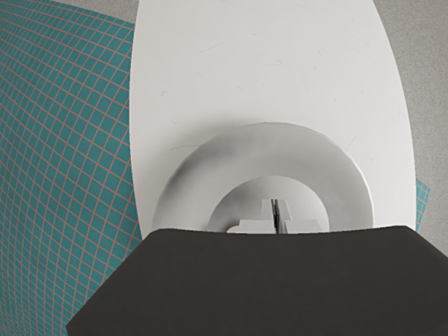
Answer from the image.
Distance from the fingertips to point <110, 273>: 20 centimetres.
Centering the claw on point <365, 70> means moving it 13 centimetres right and 13 centimetres up.
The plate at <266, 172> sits 7 centimetres from the gripper's fingertips.
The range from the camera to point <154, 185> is 20 centimetres.
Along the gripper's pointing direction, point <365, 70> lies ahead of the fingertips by 13 centimetres.
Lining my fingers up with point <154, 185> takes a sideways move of 11 centimetres left.
